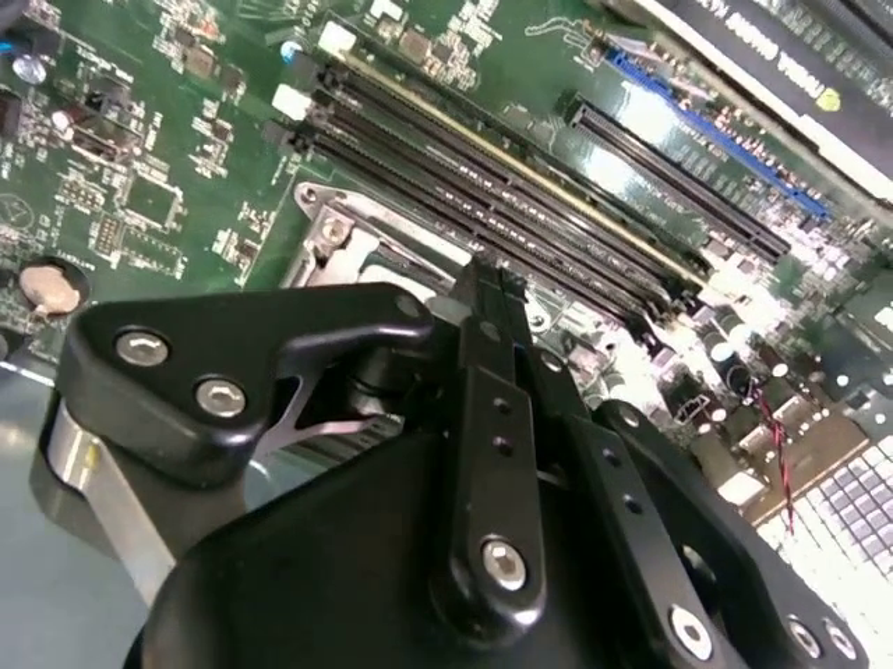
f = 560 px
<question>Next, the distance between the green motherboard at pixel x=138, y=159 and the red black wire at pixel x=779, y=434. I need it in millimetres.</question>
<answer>258 mm.</answer>
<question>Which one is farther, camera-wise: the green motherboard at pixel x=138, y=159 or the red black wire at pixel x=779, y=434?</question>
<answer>The red black wire.</answer>
